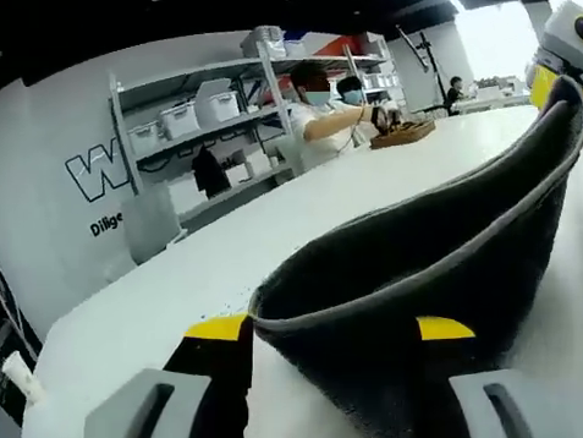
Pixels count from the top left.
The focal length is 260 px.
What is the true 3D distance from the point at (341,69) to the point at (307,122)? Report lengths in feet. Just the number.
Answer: 9.8
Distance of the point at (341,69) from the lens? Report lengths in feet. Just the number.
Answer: 11.8
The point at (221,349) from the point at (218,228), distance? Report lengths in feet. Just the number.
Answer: 2.5
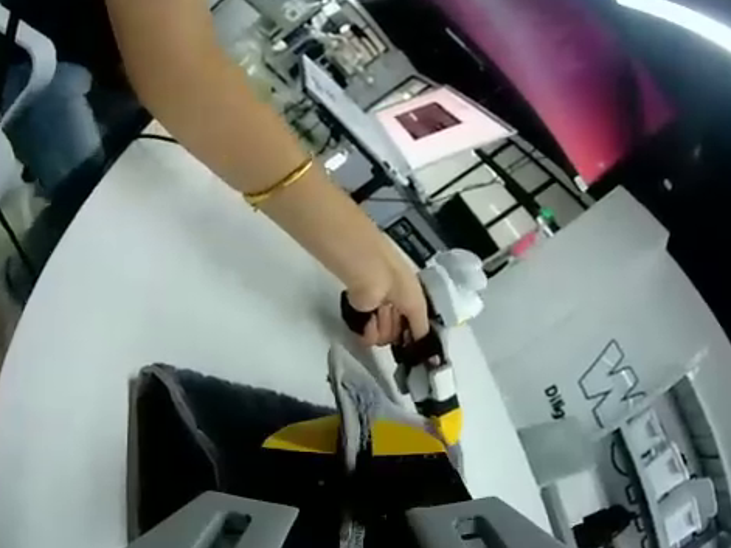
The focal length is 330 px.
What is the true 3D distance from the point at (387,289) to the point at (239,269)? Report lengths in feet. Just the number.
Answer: 0.4
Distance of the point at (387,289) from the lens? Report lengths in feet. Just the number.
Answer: 0.9
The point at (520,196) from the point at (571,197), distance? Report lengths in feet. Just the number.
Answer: 2.2
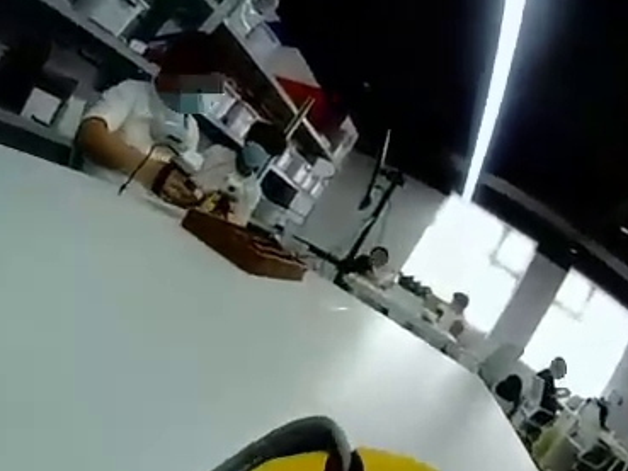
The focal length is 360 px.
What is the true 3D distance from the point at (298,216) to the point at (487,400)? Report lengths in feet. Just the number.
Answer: 13.2
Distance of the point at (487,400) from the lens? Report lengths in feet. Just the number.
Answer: 2.9
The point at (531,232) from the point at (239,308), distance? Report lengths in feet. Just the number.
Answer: 19.3
